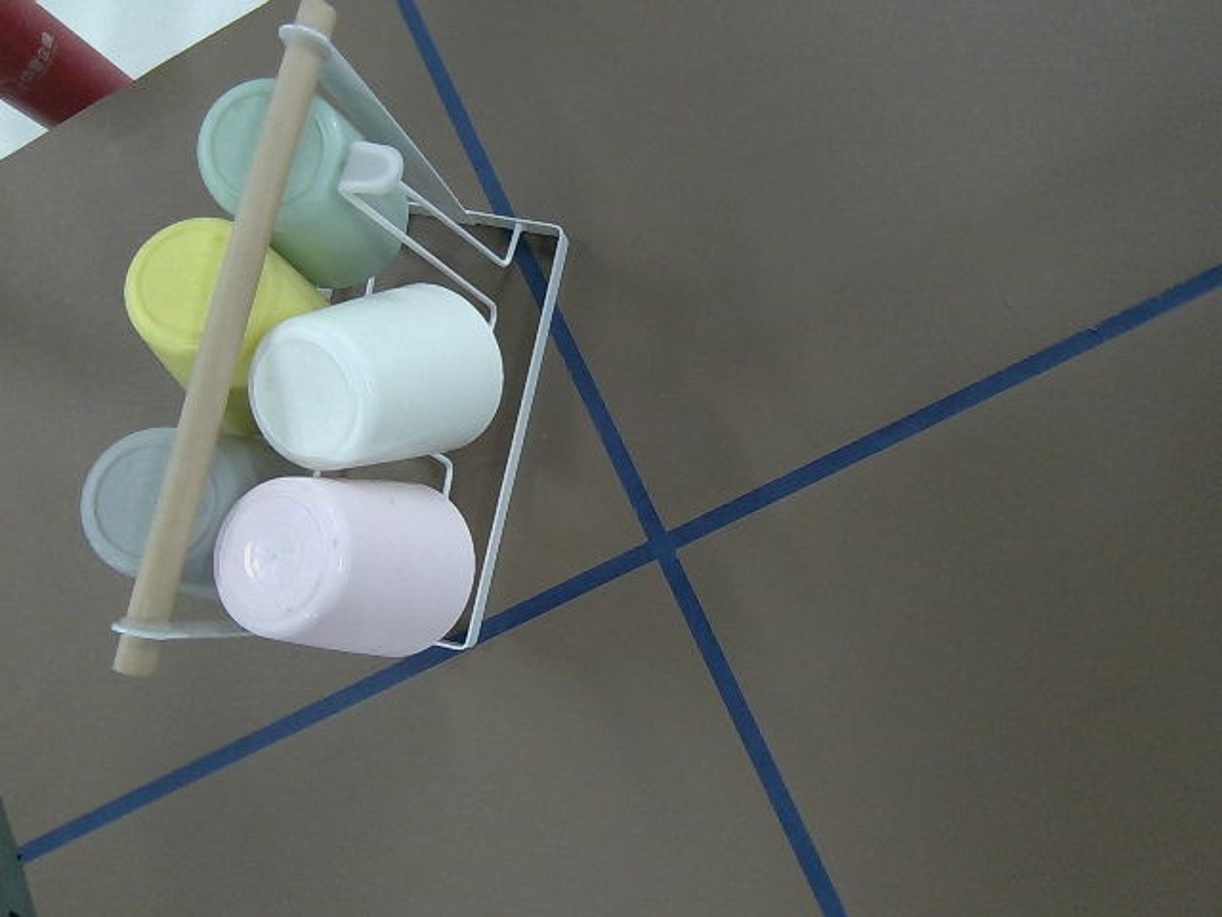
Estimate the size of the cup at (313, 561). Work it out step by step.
Actual size ≈ 10.0 cm
Opposite edges: (215, 553), (472, 576)
Size in pixels = √((472 − 215)² + (576 − 553)²) = 258 px
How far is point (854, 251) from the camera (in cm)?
45.5
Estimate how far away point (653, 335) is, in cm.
46.8
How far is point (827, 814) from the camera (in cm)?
42.0
